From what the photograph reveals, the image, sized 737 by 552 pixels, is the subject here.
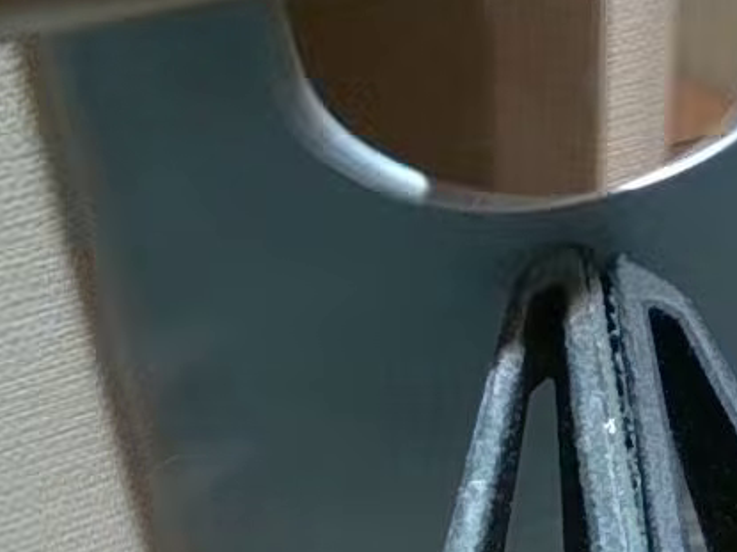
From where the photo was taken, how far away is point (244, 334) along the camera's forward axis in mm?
115

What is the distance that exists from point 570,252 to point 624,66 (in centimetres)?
6.8

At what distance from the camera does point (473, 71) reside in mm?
157

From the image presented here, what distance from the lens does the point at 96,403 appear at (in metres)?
0.18

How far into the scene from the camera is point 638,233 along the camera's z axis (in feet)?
0.39

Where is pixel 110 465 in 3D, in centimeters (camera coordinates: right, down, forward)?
(-3.9, 3.0, 18.2)

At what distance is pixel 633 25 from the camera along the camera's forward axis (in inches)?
6.90

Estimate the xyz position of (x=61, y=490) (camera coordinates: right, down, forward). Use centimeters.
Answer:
(-4.7, 3.3, 18.1)

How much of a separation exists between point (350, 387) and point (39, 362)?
0.07m

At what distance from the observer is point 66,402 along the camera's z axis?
0.574ft

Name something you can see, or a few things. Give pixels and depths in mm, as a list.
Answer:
- sign [245, 391]: 119 mm

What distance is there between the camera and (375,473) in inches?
5.01

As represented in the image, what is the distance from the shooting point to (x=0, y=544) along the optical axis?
181 mm
